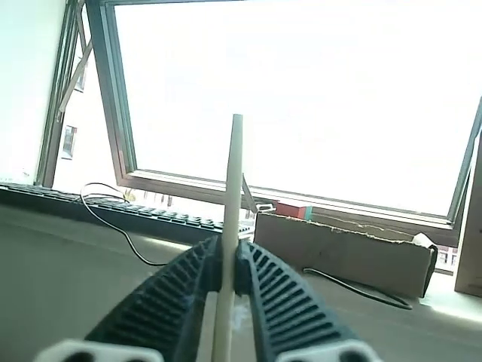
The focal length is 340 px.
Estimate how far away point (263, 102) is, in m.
0.705
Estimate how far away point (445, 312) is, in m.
0.305
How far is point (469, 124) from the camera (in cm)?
58.6
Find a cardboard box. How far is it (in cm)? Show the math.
Position in the image: (339, 249)
Edge pixels: (255, 233), (430, 276)
Span in the image = sqrt((430 - 255)^2 + (276 - 233)^2) = 180 px
Actual span: about 17.3 cm
Depth = focal length * actual span / span in the image = 340 * 17.3 / 180 = 32.7 cm
